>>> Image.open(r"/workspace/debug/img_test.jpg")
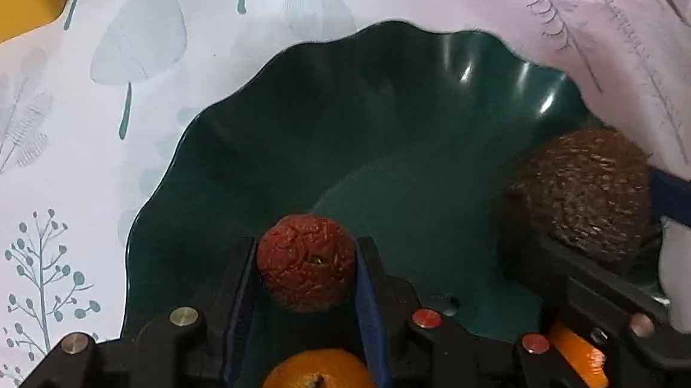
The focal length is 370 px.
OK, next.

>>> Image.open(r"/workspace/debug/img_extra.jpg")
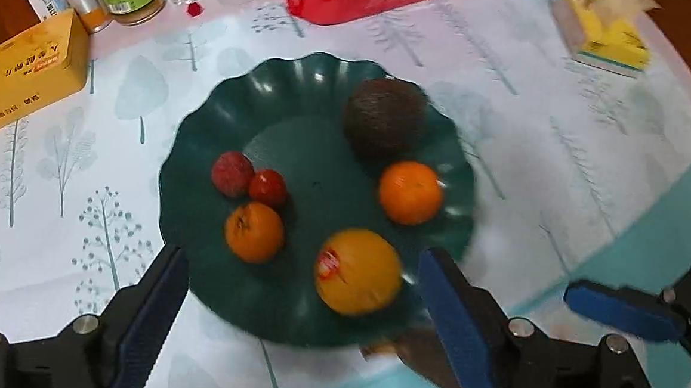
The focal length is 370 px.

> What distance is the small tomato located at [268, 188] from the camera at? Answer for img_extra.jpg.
10 inches.
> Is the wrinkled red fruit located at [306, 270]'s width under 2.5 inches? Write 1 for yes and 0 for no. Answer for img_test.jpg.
1
